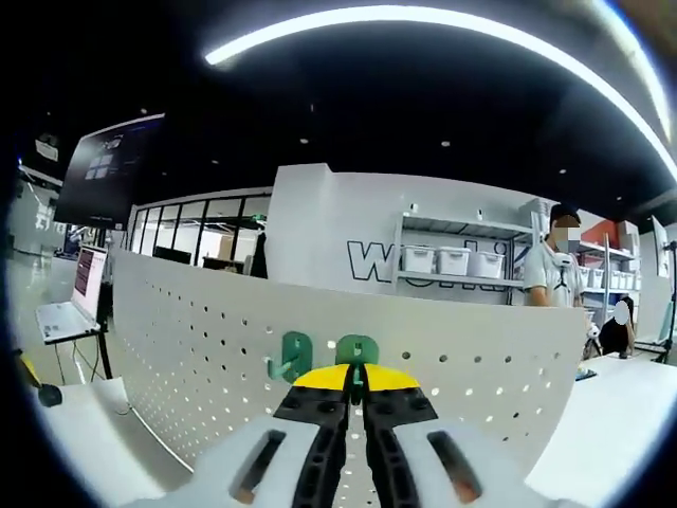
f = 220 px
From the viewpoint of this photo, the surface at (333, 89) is one hundred sixty-one centimetres away.
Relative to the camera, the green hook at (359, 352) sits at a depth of twelve centimetres.
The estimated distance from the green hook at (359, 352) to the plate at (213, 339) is fourteen centimetres.
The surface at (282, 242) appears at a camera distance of two hundred seventy-one centimetres.
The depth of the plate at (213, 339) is seventeen centimetres.
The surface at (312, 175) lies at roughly two hundred eighty centimetres from the camera.
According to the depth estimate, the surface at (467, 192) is two hundred fifty-three centimetres from the camera.
